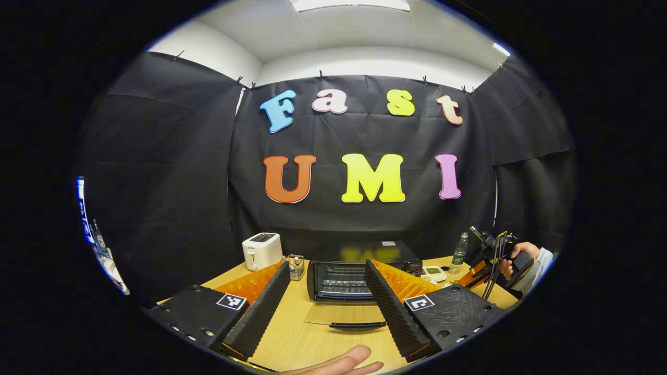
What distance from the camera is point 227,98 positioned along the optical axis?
0.78m

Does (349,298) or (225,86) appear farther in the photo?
(225,86)

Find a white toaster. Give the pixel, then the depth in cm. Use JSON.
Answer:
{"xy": [262, 250], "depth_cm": 57.5}

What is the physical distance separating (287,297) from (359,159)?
2.573 feet

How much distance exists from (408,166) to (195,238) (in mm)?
1221

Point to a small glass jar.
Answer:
[296, 266]

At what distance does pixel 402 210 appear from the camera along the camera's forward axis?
2.581ft

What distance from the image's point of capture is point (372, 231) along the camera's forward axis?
0.79 metres

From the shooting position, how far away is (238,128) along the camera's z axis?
0.89 m

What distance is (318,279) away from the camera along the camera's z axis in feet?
1.38

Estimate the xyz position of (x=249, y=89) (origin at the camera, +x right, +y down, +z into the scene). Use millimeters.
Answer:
(-627, -888, 938)

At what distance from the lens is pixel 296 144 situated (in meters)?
0.91

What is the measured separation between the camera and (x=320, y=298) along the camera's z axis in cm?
41.5

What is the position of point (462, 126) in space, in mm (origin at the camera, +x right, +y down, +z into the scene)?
(829, -464, 730)

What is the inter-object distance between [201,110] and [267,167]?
59.4 cm

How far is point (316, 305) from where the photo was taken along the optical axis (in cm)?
40.1

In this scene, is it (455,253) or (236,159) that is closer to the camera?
(455,253)

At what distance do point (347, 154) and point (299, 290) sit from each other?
0.76 meters
